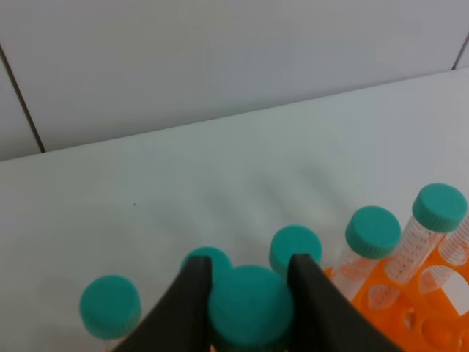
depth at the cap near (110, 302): 15.7 centimetres
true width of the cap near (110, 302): 2.0 centimetres
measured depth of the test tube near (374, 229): 18.6 centimetres
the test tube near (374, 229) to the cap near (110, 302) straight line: 10.8 centimetres
